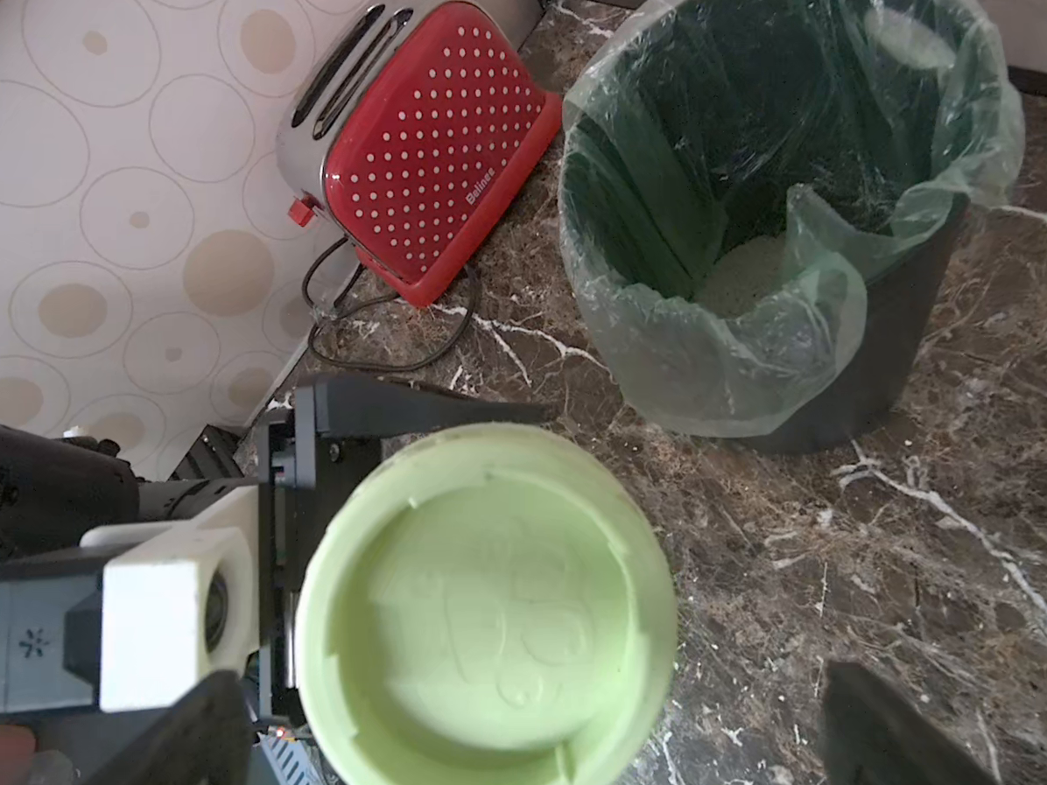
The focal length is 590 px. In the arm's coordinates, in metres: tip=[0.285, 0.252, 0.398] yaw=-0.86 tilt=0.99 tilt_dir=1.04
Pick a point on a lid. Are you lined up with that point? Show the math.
Lid: pixel (486, 642)
Going straight down, the gripper lands at: (606, 692)
Gap right in the picture ≈ -0.022 m
Gap up in the picture ≈ 0.008 m
Picture right, in the arm's axes = (cos(yaw), sin(yaw)) = (cos(-0.86), sin(-0.86)) = (0.652, -0.758)
Picture up, in the arm's axes = (-sin(yaw), cos(yaw)) = (0.758, 0.652)
Move = gap right · picture right + gap up · picture up = -0.022 · (0.652, -0.758) + 0.008 · (0.758, 0.652) = (-0.008, 0.022) m
New position = tip + move = (0.285, 0.252) + (-0.008, 0.022) = (0.277, 0.274) m
Distance to move = √((-0.008)² + 0.022²) = 0.023 m
Lined up (within 0.02 m)? 0.023 ≥ 0.02, so no
